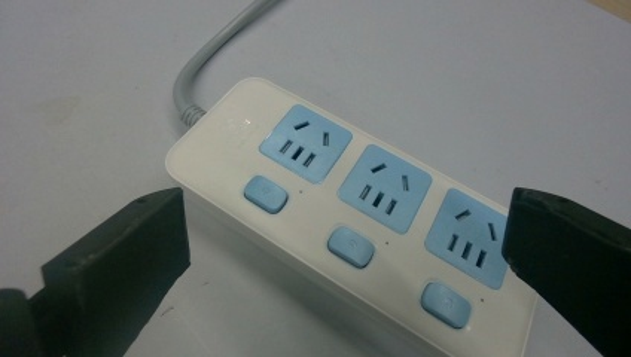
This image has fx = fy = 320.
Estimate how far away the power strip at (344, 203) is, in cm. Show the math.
Physical size ≈ 16.4 cm
Edges: (204, 116), (531, 320)
Apparent size = sqrt((531 - 204)^2 + (320 - 116)^2) = 385 px
Distance = focal length * physical size / apparent size = 320 * 16.4 / 385 = 13.6 cm
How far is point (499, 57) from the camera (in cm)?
23.4
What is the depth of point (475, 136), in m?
0.20
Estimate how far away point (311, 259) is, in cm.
12.8
